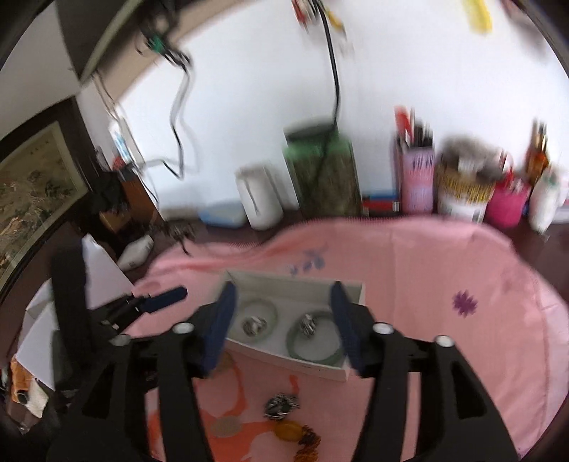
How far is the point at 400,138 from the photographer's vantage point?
277mm

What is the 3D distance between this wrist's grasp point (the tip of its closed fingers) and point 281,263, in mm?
209

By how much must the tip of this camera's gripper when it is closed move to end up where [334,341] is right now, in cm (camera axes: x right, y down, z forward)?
(5.4, 8.1, 8.2)

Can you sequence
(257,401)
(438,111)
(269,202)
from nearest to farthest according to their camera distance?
(257,401) < (438,111) < (269,202)

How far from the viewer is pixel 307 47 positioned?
254mm

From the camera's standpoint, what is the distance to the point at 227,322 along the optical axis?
0.09 m

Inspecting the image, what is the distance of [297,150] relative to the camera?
31.9 cm

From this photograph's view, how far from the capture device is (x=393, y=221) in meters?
0.31

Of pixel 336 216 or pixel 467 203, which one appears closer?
pixel 467 203

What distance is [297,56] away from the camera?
0.27 metres

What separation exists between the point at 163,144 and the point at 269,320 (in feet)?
1.66

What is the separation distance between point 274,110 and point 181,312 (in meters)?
0.38

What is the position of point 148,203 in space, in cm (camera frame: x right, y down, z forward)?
(-135.5, -29.8, 190.0)

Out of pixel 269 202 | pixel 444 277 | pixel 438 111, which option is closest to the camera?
pixel 444 277

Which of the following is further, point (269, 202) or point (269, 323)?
point (269, 202)

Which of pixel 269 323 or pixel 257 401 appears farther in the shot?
pixel 269 323

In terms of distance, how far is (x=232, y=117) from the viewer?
381 millimetres

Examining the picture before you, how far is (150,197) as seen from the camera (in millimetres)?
644

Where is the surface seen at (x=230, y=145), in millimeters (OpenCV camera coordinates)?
(-109, -185, 425)

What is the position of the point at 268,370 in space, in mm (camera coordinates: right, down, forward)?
(-16, 151, 205)

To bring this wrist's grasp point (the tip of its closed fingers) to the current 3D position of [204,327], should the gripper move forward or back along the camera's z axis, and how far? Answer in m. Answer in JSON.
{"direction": "back", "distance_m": 0.053}

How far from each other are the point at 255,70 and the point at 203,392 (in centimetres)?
49.0

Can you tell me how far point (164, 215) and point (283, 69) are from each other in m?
0.60

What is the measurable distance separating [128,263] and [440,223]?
2.310 ft

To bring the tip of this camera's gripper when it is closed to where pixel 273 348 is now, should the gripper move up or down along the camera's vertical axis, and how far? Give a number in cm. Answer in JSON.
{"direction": "down", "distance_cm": 9.6}

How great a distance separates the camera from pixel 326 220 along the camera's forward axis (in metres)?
0.34

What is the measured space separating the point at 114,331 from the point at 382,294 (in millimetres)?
291
